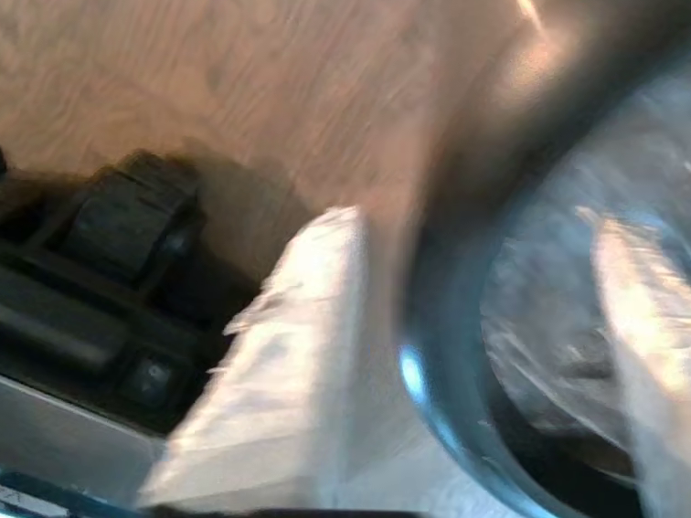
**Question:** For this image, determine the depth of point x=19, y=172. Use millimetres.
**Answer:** about 557 mm

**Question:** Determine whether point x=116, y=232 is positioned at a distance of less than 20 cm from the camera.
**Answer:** no

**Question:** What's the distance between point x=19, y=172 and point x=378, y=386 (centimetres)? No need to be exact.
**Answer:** about 39 cm

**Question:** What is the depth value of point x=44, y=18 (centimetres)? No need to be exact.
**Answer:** about 47 cm

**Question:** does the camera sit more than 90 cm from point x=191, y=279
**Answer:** no

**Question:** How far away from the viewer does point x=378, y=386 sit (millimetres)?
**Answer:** about 630 mm

